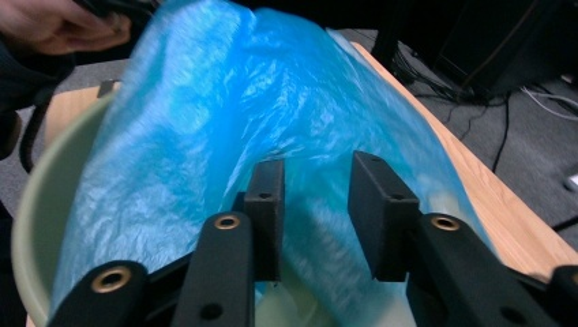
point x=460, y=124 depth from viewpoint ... 1426 millimeters.
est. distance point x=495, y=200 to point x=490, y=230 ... 55 millimeters.
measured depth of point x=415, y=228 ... 74 millimeters.
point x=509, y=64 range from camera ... 1298 millimeters.
